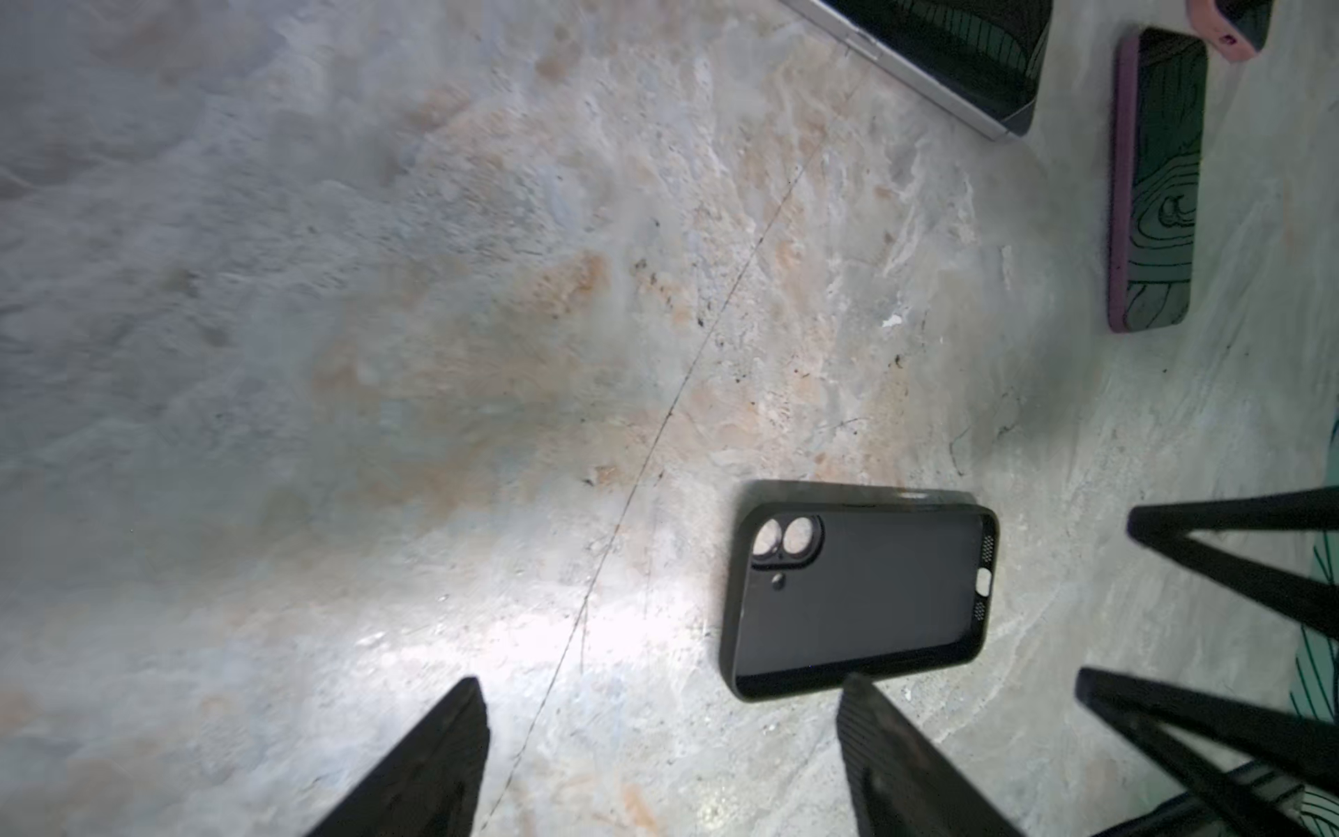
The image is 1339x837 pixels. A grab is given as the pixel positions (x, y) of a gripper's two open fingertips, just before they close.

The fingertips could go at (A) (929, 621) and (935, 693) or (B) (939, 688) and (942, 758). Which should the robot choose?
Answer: A

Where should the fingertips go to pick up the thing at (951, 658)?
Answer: [[928, 626], [939, 686]]

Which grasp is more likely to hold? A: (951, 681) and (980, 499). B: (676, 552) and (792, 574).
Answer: B

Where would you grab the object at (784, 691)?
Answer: [[826, 697], [835, 483]]

